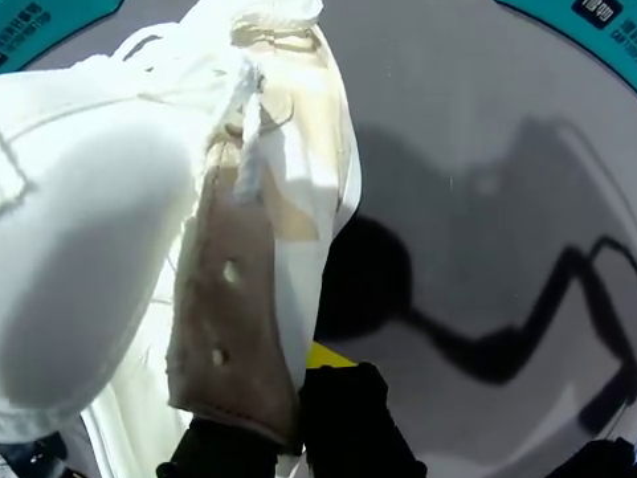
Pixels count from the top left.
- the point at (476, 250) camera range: 6.1 inches
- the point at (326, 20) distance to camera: 6.4 inches
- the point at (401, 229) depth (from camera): 6.2 inches
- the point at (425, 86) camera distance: 6.2 inches
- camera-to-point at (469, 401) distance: 6.1 inches
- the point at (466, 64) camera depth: 6.1 inches
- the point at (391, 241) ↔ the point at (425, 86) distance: 4.2 inches
